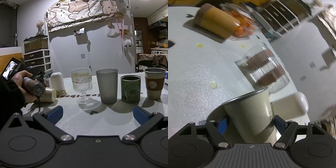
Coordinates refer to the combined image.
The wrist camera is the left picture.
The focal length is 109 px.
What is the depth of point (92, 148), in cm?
4.9
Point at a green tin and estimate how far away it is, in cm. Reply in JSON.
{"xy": [131, 88], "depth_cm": 34.0}
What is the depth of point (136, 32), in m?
3.079
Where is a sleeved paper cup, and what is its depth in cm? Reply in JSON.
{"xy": [154, 82], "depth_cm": 33.0}
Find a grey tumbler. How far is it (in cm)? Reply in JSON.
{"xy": [107, 85], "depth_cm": 35.1}
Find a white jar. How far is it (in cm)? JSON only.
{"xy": [57, 82], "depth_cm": 47.7}
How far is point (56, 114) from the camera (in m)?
0.110
